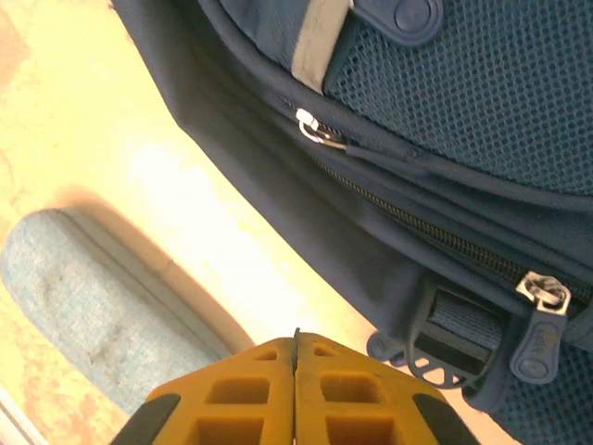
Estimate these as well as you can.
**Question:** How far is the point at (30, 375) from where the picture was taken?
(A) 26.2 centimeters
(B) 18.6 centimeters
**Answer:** (A) 26.2 centimeters

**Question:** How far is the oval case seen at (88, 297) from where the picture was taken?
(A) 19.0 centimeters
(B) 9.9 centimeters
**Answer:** (A) 19.0 centimeters

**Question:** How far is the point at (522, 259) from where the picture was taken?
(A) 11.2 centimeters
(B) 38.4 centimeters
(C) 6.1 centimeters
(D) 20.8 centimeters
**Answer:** (A) 11.2 centimeters

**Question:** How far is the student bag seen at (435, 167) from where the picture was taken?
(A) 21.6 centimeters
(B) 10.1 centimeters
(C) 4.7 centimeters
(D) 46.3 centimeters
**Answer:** (B) 10.1 centimeters

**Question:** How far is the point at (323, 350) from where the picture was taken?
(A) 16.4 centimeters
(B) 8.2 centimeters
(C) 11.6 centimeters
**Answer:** (B) 8.2 centimeters

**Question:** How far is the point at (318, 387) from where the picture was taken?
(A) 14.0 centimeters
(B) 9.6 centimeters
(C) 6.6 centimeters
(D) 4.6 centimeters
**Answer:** (C) 6.6 centimeters

